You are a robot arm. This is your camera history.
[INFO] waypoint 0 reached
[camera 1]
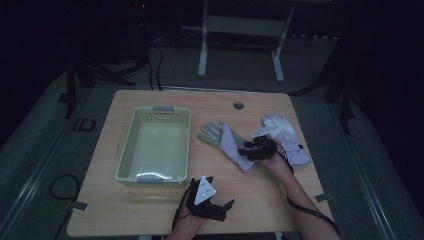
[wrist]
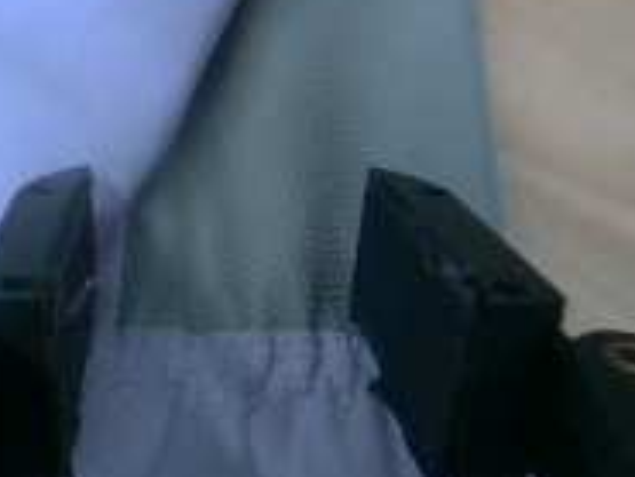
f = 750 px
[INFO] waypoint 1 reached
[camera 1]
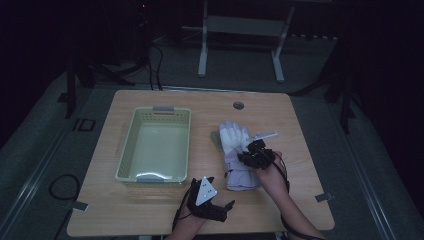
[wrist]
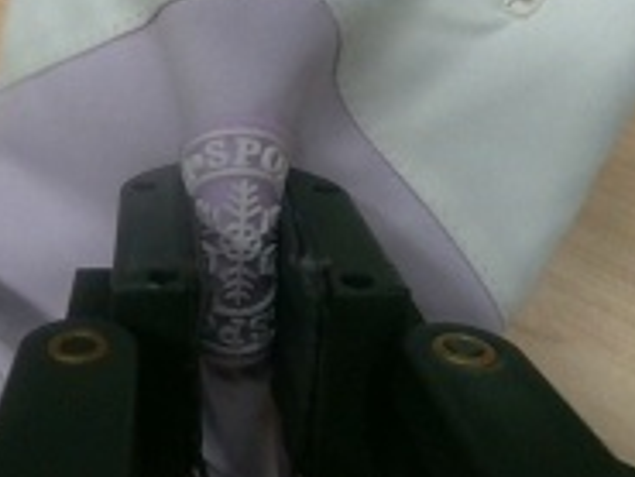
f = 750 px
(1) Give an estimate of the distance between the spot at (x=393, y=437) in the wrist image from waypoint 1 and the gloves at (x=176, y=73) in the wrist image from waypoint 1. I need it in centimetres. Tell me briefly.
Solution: Around 6.1 cm.
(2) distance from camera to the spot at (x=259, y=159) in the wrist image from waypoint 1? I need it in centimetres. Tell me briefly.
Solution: Roughly 9.8 cm.
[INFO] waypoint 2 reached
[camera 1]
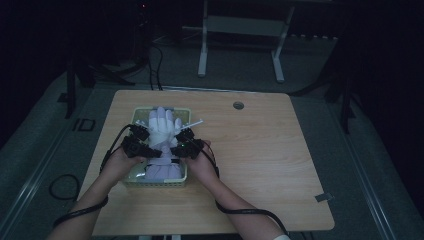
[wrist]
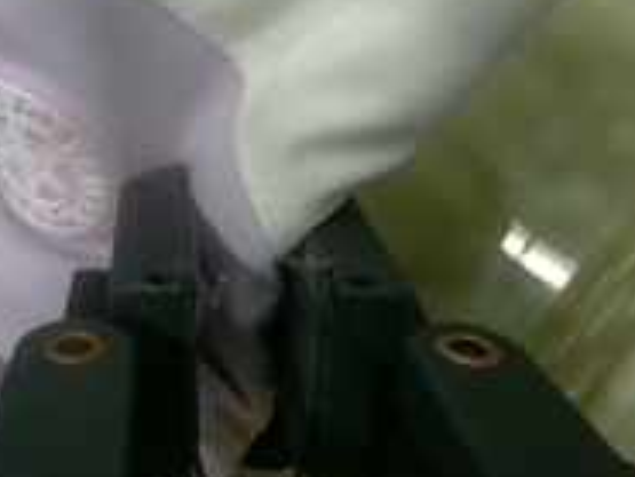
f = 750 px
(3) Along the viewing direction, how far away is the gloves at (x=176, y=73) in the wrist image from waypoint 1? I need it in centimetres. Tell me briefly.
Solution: About 11.0 cm from the camera.
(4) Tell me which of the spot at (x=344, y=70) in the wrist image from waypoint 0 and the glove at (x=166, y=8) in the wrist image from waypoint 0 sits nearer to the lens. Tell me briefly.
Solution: Looks like the glove at (x=166, y=8) in the wrist image from waypoint 0.
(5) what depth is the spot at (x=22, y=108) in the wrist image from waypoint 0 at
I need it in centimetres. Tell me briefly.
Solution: 10.7 cm.
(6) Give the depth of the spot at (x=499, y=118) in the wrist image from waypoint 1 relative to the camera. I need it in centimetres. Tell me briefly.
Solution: Close to 13.4 cm.
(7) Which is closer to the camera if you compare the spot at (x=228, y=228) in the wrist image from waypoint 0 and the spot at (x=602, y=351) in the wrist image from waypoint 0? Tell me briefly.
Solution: The spot at (x=602, y=351) in the wrist image from waypoint 0 is the nearer one.
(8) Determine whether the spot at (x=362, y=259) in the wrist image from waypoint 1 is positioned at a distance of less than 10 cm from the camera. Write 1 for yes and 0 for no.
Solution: 1
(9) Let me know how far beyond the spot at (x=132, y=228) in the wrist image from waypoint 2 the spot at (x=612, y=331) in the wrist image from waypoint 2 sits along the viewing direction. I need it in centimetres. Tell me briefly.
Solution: 7.9 cm behind.
